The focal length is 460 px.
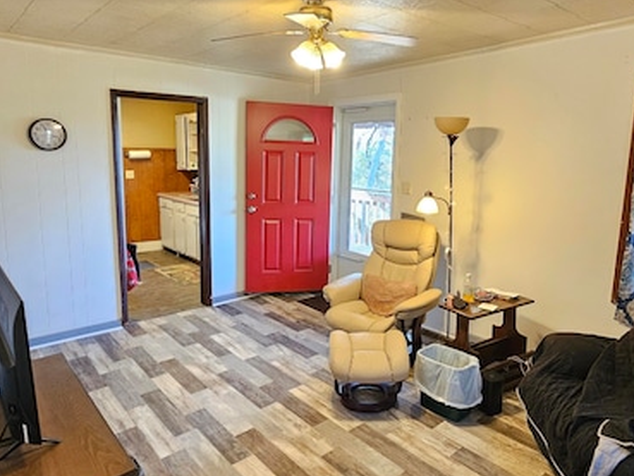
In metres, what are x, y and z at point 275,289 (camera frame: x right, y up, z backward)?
(-0.41, -0.52, -4.85)

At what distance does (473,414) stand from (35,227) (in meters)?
3.33

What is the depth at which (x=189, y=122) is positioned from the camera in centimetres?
625

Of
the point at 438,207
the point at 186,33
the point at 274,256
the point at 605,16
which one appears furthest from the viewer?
the point at 274,256

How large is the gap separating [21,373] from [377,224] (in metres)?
2.75

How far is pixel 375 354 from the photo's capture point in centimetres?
271

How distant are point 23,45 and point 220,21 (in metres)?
1.59

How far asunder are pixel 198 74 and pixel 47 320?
237cm

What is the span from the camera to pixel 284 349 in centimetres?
356

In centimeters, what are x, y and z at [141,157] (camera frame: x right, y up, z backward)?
(-240, 115, -654)

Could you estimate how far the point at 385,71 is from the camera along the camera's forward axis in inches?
160

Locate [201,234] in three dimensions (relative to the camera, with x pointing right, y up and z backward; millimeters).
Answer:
(-1080, 51, -4498)

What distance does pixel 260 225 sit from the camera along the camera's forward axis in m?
4.71

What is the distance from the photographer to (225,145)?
4.44m

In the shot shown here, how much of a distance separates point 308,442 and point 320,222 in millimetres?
2723

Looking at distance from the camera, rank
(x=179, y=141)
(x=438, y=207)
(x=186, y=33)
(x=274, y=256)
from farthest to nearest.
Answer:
(x=179, y=141), (x=274, y=256), (x=438, y=207), (x=186, y=33)

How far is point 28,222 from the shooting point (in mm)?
3563

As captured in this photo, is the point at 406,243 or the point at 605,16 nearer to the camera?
the point at 605,16

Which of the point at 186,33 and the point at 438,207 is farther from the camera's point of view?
the point at 438,207

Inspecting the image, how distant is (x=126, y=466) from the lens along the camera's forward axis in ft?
5.04

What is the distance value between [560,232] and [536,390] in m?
1.21

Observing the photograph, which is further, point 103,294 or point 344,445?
point 103,294

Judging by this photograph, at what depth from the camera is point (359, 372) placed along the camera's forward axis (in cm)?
260
